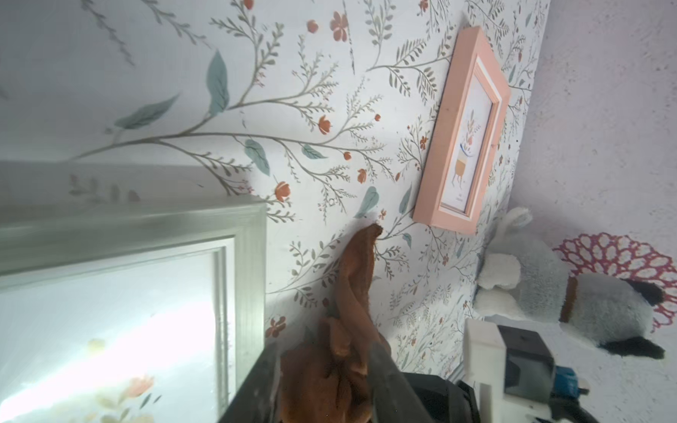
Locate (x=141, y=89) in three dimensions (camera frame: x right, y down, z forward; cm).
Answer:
(-8.4, -4.9, 10.6)

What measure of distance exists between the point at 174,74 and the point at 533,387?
0.830 feet

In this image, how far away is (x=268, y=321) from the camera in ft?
0.581

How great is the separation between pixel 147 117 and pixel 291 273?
0.390 ft

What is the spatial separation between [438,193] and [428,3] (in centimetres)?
15.7

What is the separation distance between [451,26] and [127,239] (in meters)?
0.306

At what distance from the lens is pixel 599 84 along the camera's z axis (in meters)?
0.447

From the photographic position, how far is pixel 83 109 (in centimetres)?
9.6

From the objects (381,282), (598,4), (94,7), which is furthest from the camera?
(598,4)

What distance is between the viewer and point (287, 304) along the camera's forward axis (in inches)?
7.30

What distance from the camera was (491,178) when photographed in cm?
42.3

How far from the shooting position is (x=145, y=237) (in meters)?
0.107

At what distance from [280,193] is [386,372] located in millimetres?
115

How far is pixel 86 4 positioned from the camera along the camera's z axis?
0.092 meters

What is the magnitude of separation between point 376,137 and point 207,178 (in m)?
0.133

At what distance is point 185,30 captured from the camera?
0.113 metres

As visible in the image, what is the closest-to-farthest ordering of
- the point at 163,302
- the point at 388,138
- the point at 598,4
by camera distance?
1. the point at 163,302
2. the point at 388,138
3. the point at 598,4

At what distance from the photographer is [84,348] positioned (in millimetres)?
105

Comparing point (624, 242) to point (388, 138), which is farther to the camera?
point (624, 242)

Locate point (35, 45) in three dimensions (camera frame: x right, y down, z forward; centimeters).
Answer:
(-10.5, -5.4, 8.5)

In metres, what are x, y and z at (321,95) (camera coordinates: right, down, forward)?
(-0.012, -0.071, 0.166)

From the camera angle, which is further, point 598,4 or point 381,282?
point 598,4
